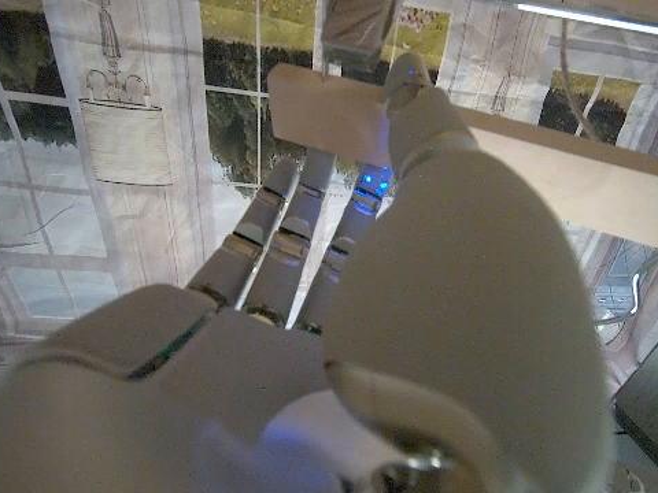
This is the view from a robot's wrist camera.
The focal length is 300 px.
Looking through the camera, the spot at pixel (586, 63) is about 48 cm away.
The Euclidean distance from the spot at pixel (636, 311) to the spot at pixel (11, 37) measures 125 cm.
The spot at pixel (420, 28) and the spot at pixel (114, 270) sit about 63 cm from each other.
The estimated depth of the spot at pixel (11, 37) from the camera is 42 cm.
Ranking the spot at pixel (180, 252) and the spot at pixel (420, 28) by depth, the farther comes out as the spot at pixel (180, 252).
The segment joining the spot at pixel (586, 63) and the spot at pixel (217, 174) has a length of 62 cm.
